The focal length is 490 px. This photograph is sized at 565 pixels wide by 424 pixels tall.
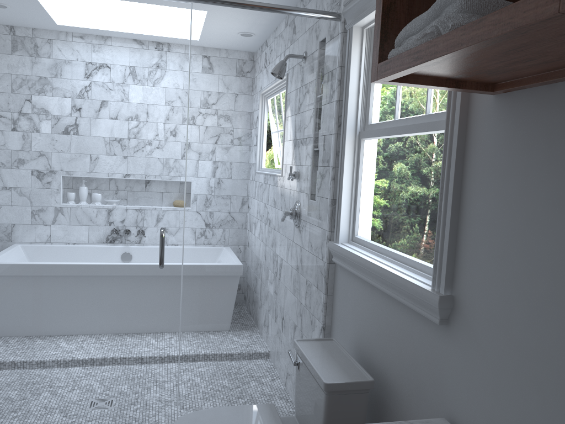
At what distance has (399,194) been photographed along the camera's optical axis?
12.7m

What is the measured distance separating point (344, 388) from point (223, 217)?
4929mm

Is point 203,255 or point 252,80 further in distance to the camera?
point 252,80

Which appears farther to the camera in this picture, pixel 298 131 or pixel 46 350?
pixel 298 131

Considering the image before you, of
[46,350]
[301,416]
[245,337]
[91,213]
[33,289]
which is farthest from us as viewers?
[91,213]

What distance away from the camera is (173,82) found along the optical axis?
6914 millimetres

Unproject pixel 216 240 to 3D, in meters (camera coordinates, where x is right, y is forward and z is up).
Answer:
(-0.86, 6.41, -0.38)

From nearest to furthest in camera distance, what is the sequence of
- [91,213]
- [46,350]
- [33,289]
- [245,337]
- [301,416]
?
[301,416] → [46,350] → [33,289] → [245,337] → [91,213]

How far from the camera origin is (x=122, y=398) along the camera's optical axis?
4164 millimetres

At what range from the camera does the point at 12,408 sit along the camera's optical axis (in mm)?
3987

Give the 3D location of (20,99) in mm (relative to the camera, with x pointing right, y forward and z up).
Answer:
(-3354, 6256, 1436)

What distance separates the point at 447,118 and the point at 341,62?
1014mm

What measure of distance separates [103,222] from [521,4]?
5843 millimetres

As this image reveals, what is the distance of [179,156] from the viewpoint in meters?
6.57

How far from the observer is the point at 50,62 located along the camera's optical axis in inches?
256

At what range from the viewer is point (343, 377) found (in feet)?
5.95

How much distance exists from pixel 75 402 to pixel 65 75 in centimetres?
434

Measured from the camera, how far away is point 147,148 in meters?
6.45

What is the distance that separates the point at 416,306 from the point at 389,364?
36cm

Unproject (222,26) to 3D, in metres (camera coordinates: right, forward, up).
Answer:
(-0.84, 6.84, 2.59)

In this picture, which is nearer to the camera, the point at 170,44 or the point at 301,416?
the point at 301,416

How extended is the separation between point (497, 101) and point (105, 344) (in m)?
4.49

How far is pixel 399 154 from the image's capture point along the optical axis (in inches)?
507
